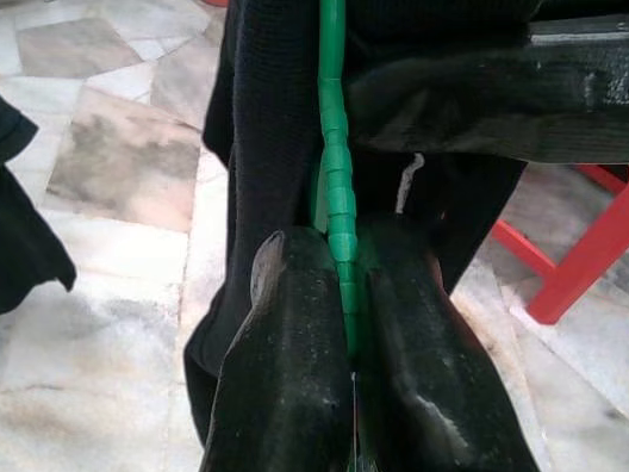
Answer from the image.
The distance from the camera to the surface at (82, 316) is 86 cm.
Relative to the camera, the surface at (200, 213) is deeper than the surface at (379, 61) by 92 cm.
Taking depth into account, the surface at (554, 396) and the surface at (200, 213) are 78 cm apart.
The surface at (98, 68) appears at a camera distance of 121 cm.
The surface at (105, 459) is at a depth of 75 cm.
The surface at (554, 396) is at a depth of 91 cm.
The distance between the camera and the surface at (122, 175) comes out to 104 cm.
